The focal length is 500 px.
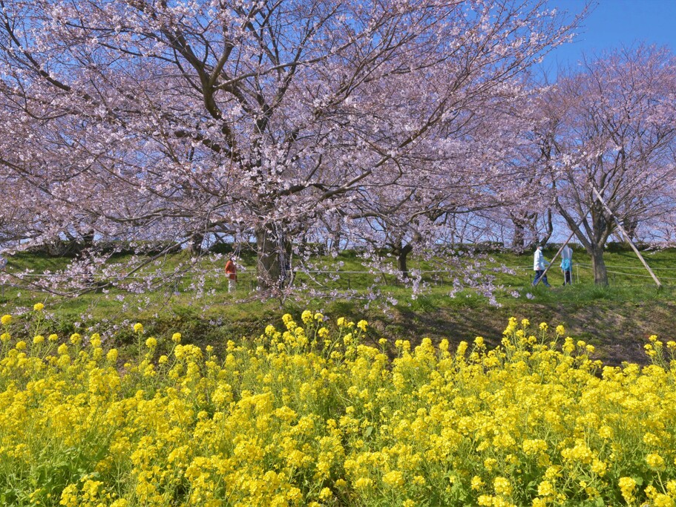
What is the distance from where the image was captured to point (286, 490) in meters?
2.80

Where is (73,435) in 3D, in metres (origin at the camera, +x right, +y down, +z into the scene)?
(-1.87, 1.28, 3.51)

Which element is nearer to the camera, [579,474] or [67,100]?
[579,474]

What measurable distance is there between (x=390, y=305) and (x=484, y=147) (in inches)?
127

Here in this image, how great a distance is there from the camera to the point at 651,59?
14.9 meters

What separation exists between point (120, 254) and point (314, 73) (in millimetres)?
15235

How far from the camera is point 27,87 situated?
23.1 ft

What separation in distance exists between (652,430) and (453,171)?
179 inches

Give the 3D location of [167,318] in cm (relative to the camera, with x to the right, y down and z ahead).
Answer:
(-274, 105, 797)

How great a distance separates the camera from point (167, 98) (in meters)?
8.42

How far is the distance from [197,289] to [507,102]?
6.59 m

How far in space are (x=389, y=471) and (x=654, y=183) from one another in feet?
47.3

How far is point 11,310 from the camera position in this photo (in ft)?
29.7

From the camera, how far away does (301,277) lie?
904cm

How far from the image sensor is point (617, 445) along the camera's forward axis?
118 inches

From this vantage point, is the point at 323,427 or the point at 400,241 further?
the point at 400,241

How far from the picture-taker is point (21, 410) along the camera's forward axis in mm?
3592

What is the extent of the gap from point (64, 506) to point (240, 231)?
4569 millimetres

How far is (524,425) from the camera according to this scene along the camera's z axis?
3.39 m

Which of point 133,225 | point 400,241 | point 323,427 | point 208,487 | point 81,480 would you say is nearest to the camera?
point 208,487

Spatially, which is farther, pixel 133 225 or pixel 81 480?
pixel 133 225

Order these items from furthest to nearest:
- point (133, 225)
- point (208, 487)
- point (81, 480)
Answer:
point (133, 225) → point (81, 480) → point (208, 487)

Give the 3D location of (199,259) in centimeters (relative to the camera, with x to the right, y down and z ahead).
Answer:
(-184, 8, 660)
